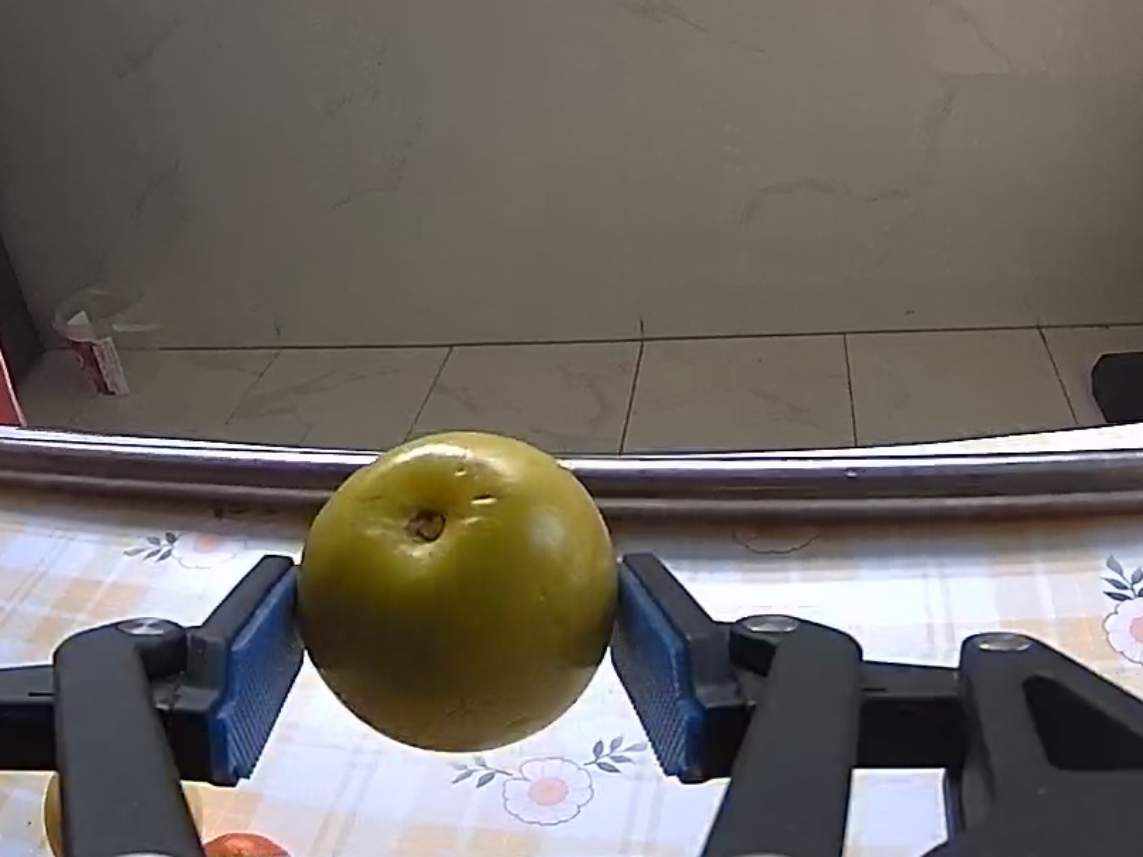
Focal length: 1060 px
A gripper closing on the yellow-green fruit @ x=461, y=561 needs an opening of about 39 millimetres.
